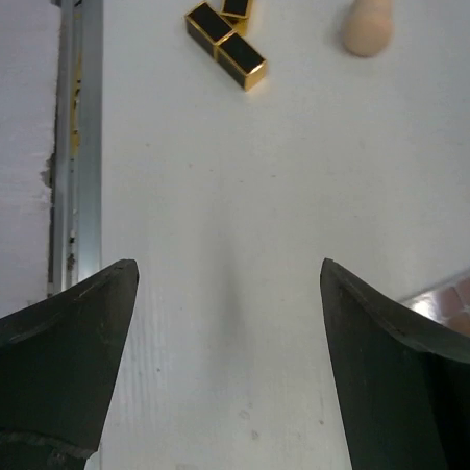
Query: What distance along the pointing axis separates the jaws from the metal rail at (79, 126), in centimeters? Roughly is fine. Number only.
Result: 19
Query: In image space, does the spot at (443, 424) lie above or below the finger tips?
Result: below
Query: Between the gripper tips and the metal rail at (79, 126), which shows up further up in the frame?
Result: the metal rail at (79, 126)
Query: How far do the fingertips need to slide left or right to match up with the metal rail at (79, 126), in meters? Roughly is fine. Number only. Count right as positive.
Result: -0.13
